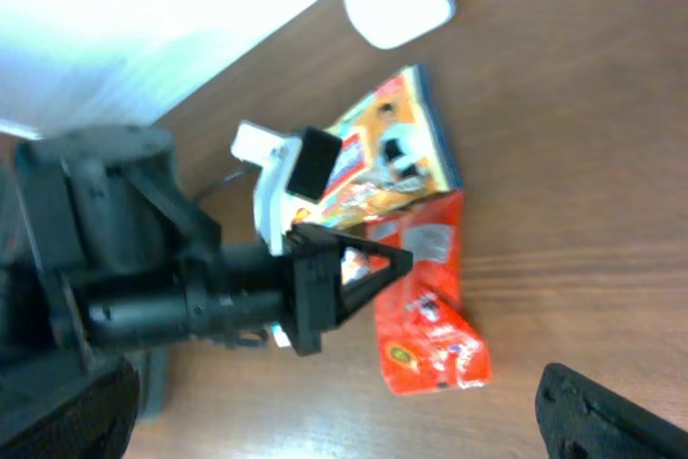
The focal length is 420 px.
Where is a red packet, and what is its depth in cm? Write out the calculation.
Location: (435, 359)
Opposite edges: (410, 210), (439, 389)
Size in pixels = √((439 − 410)² + (389 − 210)²) = 181 px
Actual size ≈ 15.5 cm
Distance from the camera = focal length × actual size ÷ size in pixels = 420 × 15.5 ÷ 181 = 36.0 cm
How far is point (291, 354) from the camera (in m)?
0.48
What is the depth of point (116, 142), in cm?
20.3
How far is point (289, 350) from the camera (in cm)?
48.7
